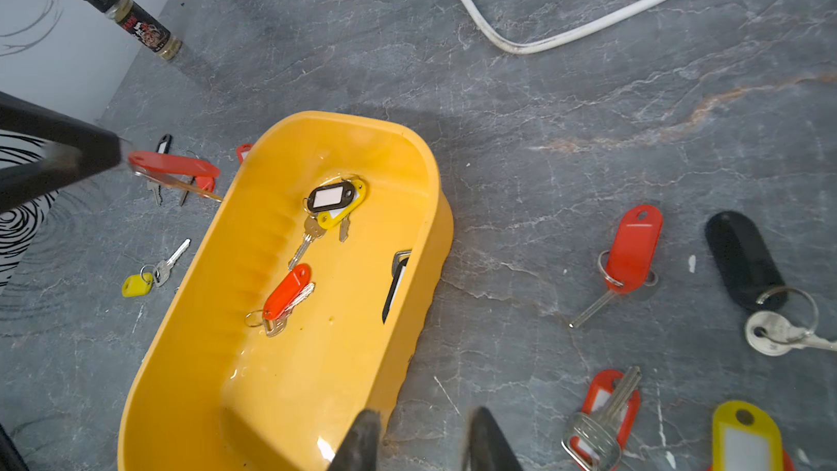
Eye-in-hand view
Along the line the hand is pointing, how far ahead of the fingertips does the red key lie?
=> 161 millimetres.
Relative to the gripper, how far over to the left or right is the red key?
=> 111 millimetres left.
